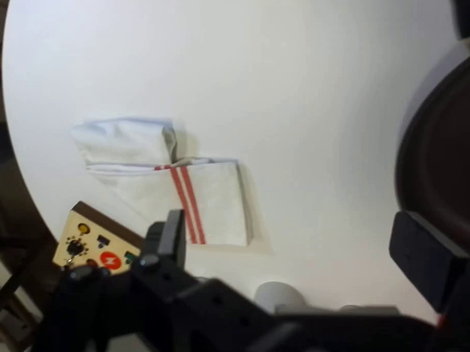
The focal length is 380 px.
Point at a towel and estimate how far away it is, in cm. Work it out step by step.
Pixel: (193, 185)
Opposite edges: (73, 128), (247, 222)
Size in the image = √((247 - 73)² + (222 - 128)²) = 198 px
Physical size ≈ 29.5 cm
Distance from the camera = focal length × physical size / size in the image = 380 × 29.5 / 198 = 56.6 cm
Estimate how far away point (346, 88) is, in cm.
44.0
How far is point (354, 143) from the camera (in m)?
0.471
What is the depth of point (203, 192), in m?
0.563
